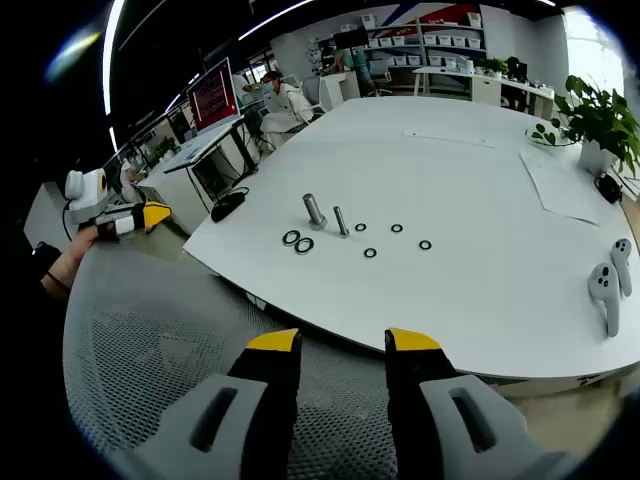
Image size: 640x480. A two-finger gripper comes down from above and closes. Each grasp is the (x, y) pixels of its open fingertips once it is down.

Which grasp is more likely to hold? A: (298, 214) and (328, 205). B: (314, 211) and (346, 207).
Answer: A

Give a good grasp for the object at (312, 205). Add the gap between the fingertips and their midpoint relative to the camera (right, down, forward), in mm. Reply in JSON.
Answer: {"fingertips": [[298, 212], [328, 207]], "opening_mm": 55, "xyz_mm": [-36, -51, 363]}

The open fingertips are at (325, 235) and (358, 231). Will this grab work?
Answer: No

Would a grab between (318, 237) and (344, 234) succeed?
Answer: No

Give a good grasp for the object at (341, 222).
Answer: [[325, 226], [357, 219]]

